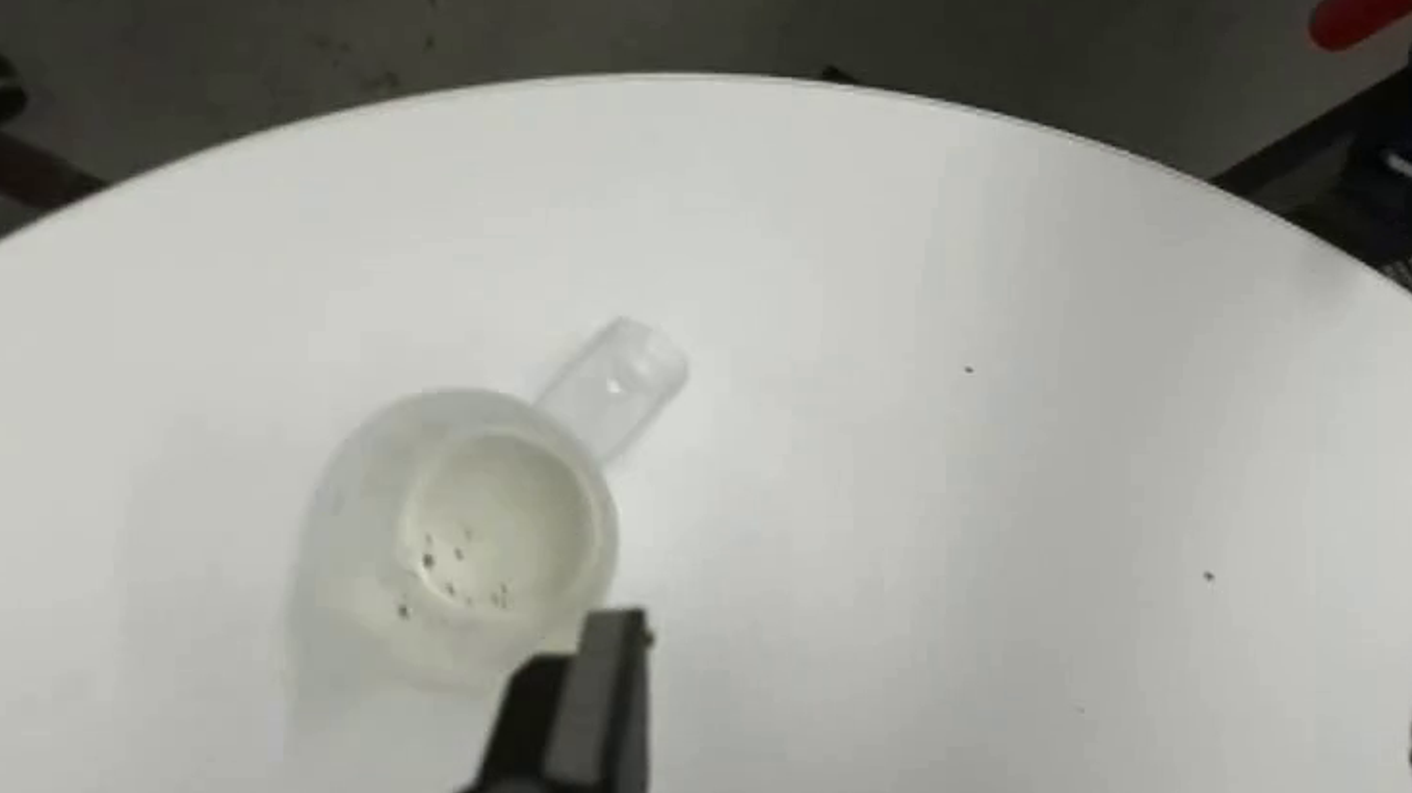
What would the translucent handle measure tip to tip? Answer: Around 4.3 centimeters, longest side.
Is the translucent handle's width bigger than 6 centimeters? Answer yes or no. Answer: no
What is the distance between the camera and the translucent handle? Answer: Close to 46.1 centimeters.
